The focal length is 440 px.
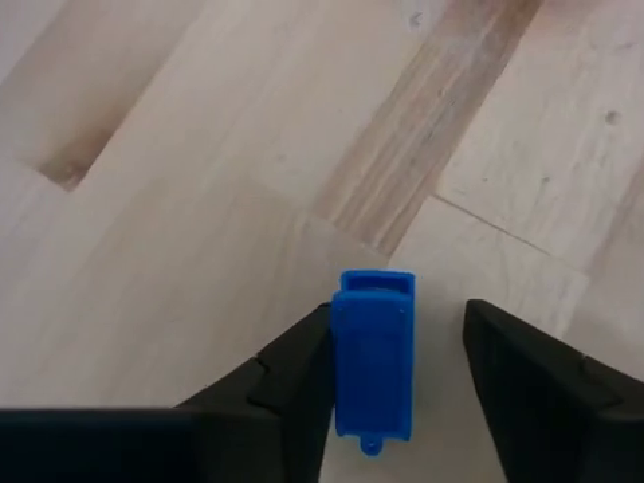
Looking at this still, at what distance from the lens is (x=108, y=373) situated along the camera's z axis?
0.378ft

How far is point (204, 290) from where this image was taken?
4.49 inches

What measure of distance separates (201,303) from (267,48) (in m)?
0.072

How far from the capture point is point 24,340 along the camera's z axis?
0.399 feet

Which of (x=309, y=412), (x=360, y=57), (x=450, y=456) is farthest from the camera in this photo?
(x=360, y=57)

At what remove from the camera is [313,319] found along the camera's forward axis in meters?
0.092

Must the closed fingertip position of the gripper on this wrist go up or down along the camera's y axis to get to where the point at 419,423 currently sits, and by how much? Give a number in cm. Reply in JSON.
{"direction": "down", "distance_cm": 2.2}

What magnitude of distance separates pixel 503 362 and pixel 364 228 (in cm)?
4.5

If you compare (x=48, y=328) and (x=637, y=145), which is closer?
(x=637, y=145)

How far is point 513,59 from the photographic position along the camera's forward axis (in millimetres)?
108

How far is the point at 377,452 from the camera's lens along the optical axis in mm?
96

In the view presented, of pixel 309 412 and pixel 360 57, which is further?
pixel 360 57

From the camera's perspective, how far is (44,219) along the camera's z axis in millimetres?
127

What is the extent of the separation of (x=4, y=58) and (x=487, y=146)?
5.72 inches

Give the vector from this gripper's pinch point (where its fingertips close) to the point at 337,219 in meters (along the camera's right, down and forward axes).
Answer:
(-0.015, -0.025, 0.002)

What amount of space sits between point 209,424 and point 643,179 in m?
0.108

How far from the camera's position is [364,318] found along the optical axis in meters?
0.086

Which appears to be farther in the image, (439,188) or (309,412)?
(439,188)

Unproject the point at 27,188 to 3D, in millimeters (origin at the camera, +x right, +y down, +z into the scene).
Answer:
(-83, -15, 130)

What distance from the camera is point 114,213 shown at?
12.3 centimetres

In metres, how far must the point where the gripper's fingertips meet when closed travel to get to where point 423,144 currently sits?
0.044

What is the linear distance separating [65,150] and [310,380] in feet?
0.341

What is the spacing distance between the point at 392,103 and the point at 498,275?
51 millimetres

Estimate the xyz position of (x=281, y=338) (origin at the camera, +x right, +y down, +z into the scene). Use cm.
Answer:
(-0.8, 1.8, 8.3)

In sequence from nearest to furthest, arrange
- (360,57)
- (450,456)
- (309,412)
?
(309,412)
(450,456)
(360,57)

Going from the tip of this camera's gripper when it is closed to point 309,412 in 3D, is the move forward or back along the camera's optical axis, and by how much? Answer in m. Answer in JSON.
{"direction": "back", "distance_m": 0.035}

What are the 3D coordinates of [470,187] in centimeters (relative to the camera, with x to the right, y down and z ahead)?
(3.7, -1.3, 10.5)
